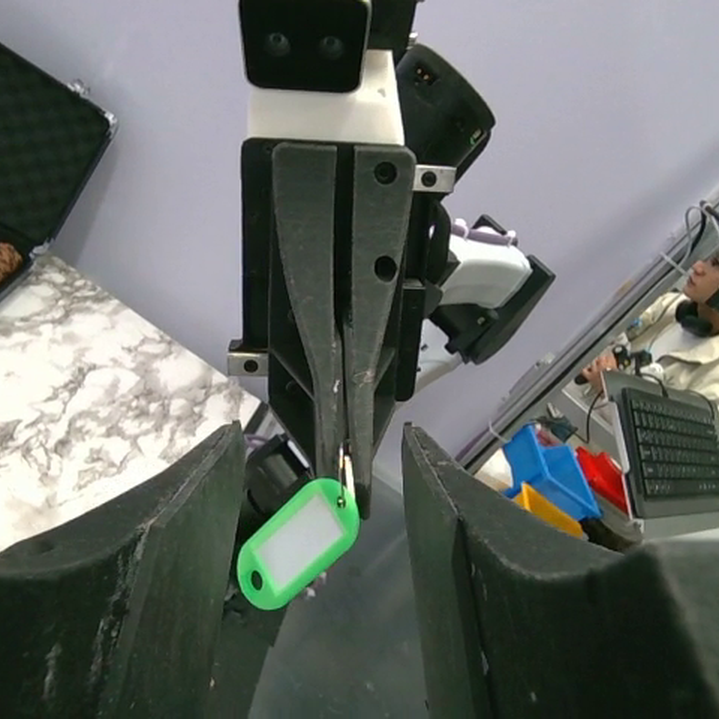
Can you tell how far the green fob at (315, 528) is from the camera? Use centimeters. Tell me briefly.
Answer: Looking through the camera, the green fob at (315, 528) is about 16.6 cm away.
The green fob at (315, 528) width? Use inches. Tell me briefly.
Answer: The real width of the green fob at (315, 528) is roughly 0.9 in.
